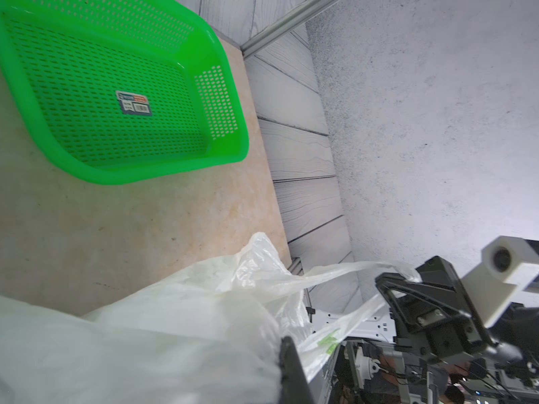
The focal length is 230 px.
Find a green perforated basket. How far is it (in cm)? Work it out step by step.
Location: (118, 76)
Endpoints: (11, 92), (236, 92)
Size in pixels = 236 − 11 = 225 px
Real size ≈ 36.2 cm
Depth = focal length × real size / size in pixels = 230 × 36.2 / 225 = 37.0 cm
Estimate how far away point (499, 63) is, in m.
0.54
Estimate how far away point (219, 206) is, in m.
0.55
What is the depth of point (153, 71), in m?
0.44
